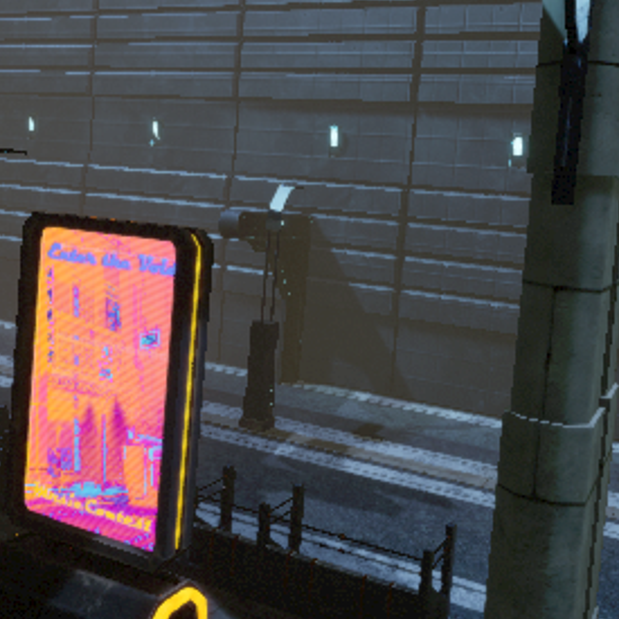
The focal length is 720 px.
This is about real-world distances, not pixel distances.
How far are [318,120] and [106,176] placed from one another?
26.8ft

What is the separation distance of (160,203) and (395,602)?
1758 centimetres

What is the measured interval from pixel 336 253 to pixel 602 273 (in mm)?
15459

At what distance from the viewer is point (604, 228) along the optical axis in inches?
219

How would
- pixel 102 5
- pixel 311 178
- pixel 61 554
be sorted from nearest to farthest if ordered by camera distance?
pixel 61 554 < pixel 311 178 < pixel 102 5

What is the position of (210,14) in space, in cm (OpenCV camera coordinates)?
(-302, -932, 2247)

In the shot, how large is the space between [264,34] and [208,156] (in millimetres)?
4224

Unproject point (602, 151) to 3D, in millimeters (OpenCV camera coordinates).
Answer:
(2351, -1266, 5422)

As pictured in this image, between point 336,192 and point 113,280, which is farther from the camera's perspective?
point 113,280

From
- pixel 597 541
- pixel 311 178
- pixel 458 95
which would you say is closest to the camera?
pixel 597 541

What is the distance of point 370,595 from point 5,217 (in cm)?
2296

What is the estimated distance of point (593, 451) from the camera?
19.5 ft

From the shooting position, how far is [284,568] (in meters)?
9.80

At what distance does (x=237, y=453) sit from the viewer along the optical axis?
15.6 meters

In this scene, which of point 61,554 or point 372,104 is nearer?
point 61,554

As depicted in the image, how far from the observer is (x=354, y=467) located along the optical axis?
49.5 ft

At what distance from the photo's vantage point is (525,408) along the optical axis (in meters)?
5.96

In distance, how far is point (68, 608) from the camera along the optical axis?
27.8 ft

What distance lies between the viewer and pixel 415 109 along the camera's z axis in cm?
1959

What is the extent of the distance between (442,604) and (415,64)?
1447cm

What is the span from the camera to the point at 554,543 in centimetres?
589

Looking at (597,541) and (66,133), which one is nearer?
(597,541)

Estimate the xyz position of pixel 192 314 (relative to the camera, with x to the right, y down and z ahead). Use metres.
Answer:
(-1.18, 0.01, 7.87)
